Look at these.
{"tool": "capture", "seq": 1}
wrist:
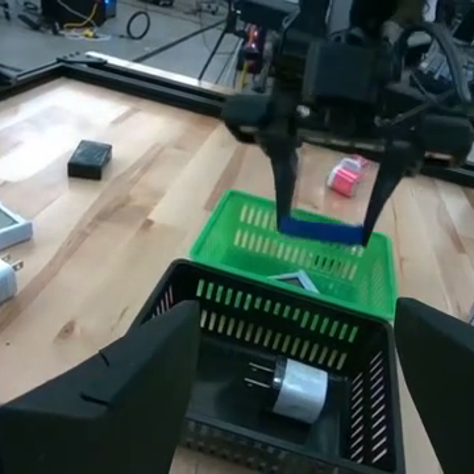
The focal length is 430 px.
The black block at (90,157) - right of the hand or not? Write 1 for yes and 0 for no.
0
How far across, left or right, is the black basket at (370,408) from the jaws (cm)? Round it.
right: 5 centimeters
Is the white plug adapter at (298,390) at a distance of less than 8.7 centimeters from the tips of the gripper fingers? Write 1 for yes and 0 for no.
0
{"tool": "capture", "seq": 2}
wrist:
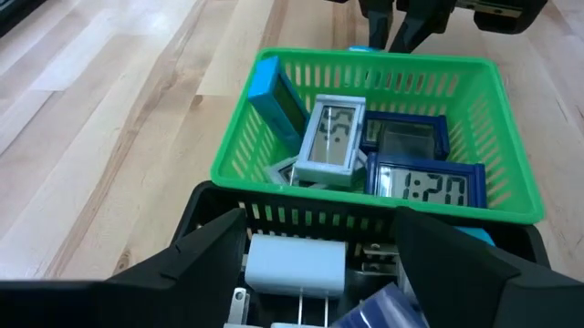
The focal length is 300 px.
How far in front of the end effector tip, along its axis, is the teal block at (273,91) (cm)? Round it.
approx. 8 centimeters
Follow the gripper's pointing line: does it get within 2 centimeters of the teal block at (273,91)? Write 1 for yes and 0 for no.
0
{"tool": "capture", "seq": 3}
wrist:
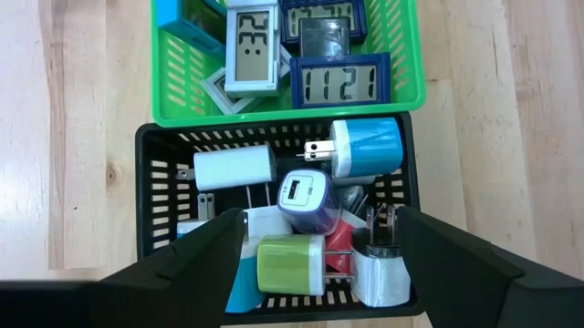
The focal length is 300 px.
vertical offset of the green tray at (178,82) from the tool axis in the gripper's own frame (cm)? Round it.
up: 4 centimeters
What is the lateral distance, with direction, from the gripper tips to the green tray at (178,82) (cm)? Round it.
left: 8 centimeters
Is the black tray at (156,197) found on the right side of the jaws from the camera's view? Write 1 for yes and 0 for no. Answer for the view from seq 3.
0
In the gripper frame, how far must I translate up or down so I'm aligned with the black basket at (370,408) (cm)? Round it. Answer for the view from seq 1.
down: 12 centimeters
